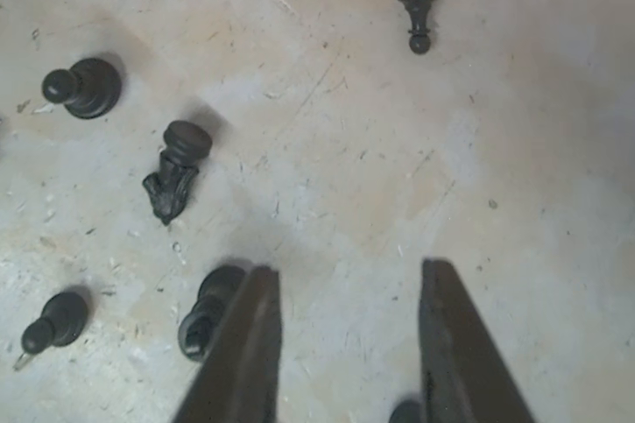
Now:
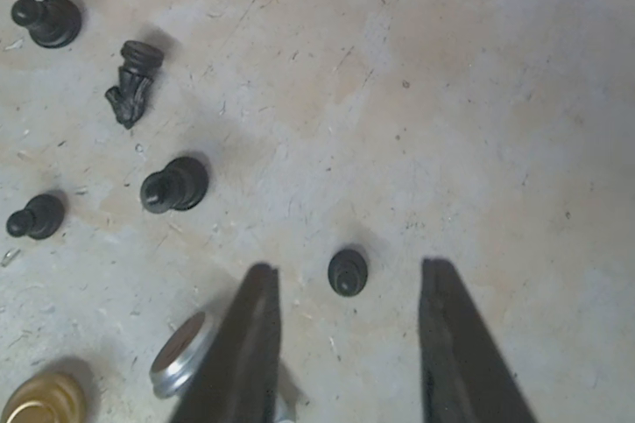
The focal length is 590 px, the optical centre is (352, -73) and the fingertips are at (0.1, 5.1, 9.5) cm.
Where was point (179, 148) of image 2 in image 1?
[222, 253]
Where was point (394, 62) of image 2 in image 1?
[480, 175]
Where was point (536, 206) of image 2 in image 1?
out of view
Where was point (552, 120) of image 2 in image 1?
out of view
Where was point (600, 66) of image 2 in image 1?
out of view
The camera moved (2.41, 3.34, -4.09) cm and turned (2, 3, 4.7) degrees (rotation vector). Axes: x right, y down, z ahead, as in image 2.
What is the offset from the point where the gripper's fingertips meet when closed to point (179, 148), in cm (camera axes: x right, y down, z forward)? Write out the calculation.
In image 1: (222, 253)
Lens distortion: small
Without the rotation = (222, 253) rotated by (-2, -3, -4.7) degrees = (215, 296)
Disparity in y = 296 - 148 = 148 px
Pixels from centre = 296 - (-73) = 369 px
Depth = (focal length * move down - pixels from centre * move ahead) / disparity = (590 * 3.34 - 369 * (-4.09)) / 148 = (1970.6 - (-1509.21)) / 148 = 3479.81 / 148 = 23.5 cm
Right of the camera: about -6.9 cm
Down from the camera: about 8.2 cm
Offset = (right, down, depth) - fingertips = (-6.9, 8.2, 23.5) - (0.1, 5.1, 9.5) = (-7.0, 3.1, 14.0) cm
Would the fingertips close on that exact spot? no
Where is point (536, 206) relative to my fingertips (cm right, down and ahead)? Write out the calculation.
In image 1: out of view, so can't triangulate
Depth by eye: about 24.0 cm
Right of the camera: about 7.5 cm
Down from the camera: about 10.6 cm
Offset = (right, down, depth) - fingertips = (7.5, 10.6, 24.0) - (0.1, 5.1, 9.5) = (7.4, 5.5, 14.5) cm
Would the fingertips close on that exact spot? no
